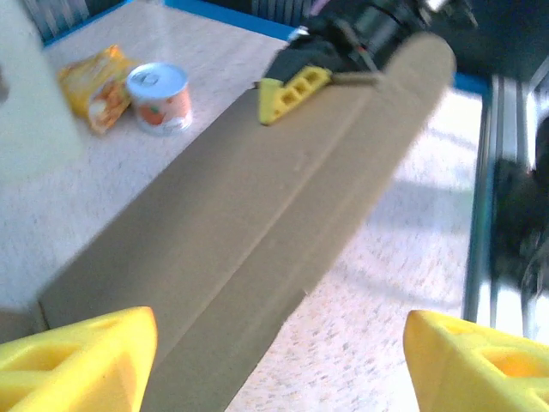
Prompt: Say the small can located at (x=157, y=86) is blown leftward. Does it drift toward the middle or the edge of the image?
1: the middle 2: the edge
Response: 2: the edge

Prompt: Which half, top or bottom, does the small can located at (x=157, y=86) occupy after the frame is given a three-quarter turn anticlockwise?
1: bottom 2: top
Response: 2: top

